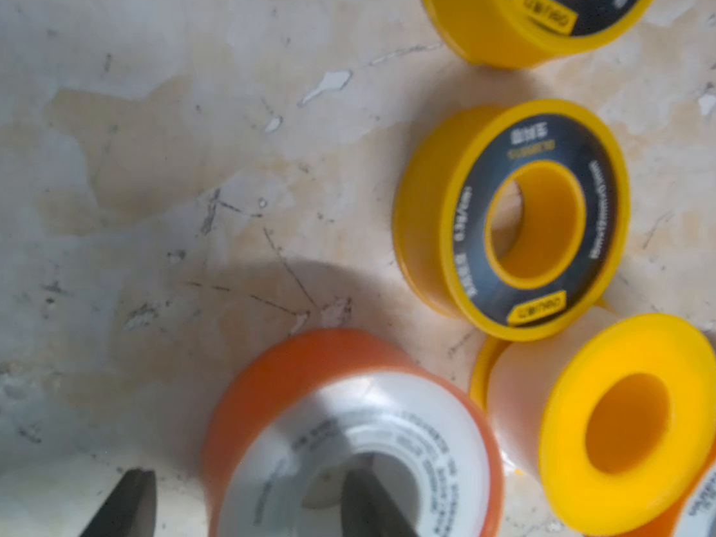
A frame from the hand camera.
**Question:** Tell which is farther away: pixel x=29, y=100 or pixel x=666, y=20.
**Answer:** Pixel x=666, y=20 lies farther out.

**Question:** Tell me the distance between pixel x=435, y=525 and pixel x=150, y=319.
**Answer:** Just about 3.2 in.

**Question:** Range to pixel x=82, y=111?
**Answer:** The depth is 3.2 in.

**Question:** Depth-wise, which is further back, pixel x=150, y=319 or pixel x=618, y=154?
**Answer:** Farther: pixel x=618, y=154

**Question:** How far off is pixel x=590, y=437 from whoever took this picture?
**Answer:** Around 5.6 in.

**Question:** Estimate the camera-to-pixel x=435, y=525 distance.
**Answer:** 4.3 in, roughly.

